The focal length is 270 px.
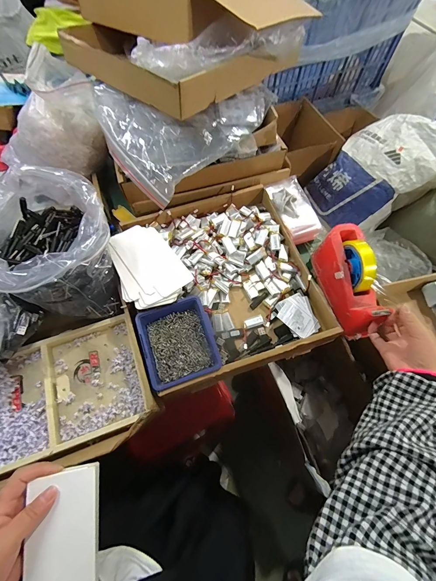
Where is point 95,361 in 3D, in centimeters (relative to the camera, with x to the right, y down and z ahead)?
(-23.2, 13.5, 51.9)

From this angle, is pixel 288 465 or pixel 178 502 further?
pixel 288 465

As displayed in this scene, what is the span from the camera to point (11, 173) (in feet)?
1.417

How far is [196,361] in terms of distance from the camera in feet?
1.602

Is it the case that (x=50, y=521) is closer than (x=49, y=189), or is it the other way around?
(x=50, y=521)

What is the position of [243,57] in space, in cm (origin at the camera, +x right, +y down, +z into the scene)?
(4.8, -42.8, 50.2)

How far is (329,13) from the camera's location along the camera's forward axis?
1010 mm

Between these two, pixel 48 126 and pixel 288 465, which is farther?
pixel 288 465

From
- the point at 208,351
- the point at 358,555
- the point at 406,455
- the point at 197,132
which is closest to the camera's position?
the point at 358,555

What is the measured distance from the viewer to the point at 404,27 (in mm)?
1187

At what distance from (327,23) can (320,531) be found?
1501 millimetres

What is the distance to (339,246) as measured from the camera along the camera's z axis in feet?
1.703

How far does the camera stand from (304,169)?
124.7 centimetres

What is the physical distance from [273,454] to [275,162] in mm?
1095

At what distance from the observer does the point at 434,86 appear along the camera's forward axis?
46.58 inches

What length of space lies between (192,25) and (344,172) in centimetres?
84.9

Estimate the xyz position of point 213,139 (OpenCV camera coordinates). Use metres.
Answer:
(-0.009, -0.296, 0.538)

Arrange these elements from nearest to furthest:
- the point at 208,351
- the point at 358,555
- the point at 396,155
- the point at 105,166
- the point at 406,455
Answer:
the point at 358,555 → the point at 406,455 → the point at 208,351 → the point at 105,166 → the point at 396,155

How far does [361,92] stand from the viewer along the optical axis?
4.556ft

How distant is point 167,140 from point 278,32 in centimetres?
27.7

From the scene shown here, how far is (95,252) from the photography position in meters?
0.447

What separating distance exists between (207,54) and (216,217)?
0.913ft

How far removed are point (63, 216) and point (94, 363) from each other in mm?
292
